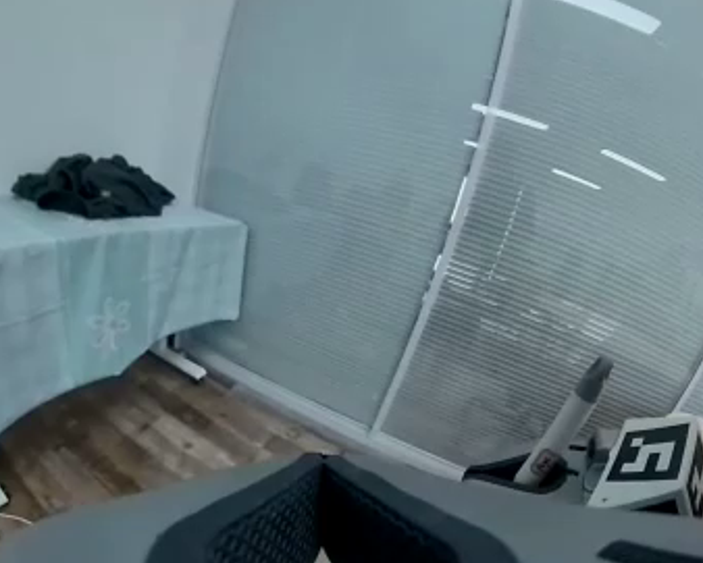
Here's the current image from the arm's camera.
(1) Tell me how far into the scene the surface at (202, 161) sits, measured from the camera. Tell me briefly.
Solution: The range from the camera to the surface at (202, 161) is 124.4 cm.
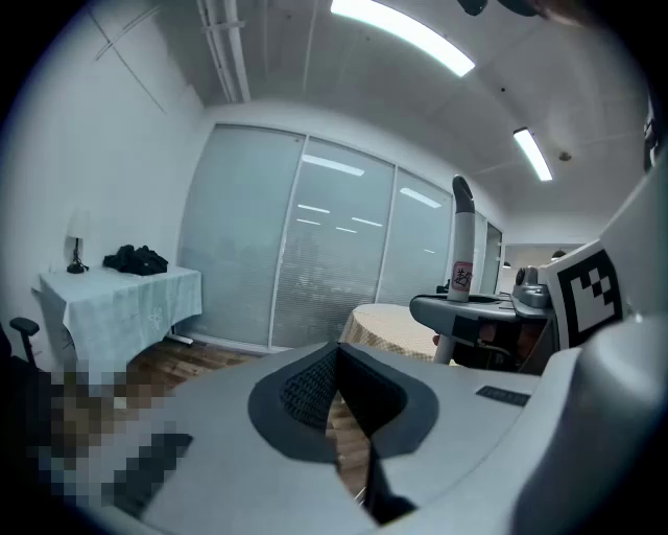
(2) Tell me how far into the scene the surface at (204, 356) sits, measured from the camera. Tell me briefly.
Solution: The range from the camera to the surface at (204, 356) is 107.8 cm.
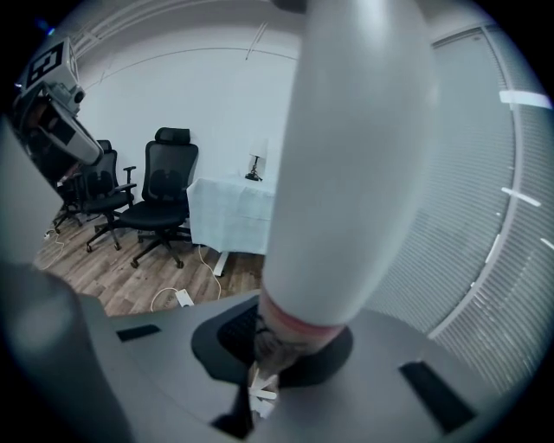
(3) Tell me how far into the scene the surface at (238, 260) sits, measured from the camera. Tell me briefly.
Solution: The range from the camera to the surface at (238, 260) is 121.4 cm.
